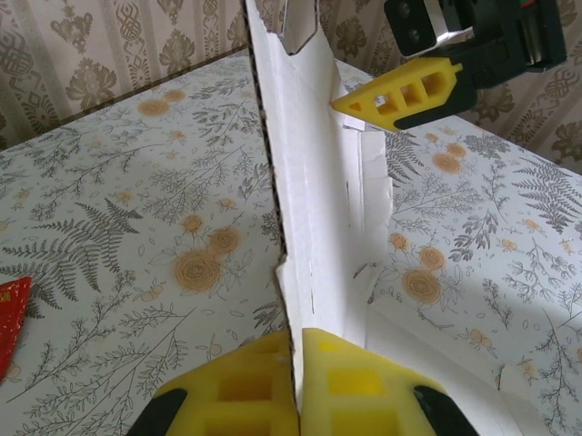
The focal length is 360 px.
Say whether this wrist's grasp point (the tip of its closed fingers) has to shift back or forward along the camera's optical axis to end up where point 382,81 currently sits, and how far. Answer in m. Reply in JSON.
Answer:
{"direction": "forward", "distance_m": 0.078}

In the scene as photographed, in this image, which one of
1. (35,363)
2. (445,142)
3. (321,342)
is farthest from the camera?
(445,142)

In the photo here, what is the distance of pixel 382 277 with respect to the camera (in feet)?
1.165

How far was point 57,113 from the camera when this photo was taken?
0.435 metres

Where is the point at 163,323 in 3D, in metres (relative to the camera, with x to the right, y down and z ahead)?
(-0.109, 0.088, 0.294)

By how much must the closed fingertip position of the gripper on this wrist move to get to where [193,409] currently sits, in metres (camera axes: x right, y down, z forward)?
(-0.018, -0.003, -0.036)

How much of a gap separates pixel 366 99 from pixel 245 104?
0.371m

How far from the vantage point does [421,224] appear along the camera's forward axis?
1.345 feet

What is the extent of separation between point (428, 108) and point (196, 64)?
506mm

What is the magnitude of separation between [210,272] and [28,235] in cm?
17.4

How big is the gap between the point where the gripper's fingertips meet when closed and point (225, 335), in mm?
219

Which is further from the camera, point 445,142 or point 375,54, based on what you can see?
point 375,54

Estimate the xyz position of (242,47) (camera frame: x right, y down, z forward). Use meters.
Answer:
(-0.094, -0.310, 0.639)

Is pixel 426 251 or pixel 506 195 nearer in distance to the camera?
pixel 426 251

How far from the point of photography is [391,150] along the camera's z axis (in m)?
0.494

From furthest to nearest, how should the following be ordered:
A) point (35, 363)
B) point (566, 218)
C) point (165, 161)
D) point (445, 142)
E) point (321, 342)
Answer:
point (445, 142) > point (566, 218) > point (165, 161) > point (35, 363) > point (321, 342)

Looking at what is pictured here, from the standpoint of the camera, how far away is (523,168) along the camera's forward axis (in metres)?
0.510

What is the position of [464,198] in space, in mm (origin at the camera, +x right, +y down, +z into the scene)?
(217, -26, 451)

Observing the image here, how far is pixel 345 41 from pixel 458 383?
24.64 inches

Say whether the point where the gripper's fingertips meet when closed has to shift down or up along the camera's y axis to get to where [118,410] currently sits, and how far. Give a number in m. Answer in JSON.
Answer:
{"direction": "down", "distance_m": 0.102}

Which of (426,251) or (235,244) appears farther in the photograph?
(426,251)

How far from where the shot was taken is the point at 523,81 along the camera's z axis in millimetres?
543

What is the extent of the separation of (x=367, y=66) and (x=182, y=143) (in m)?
0.426

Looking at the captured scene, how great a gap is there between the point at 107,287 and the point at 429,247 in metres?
0.324

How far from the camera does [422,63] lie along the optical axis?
0.165 m

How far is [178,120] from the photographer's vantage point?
0.469 metres

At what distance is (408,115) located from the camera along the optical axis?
174 mm
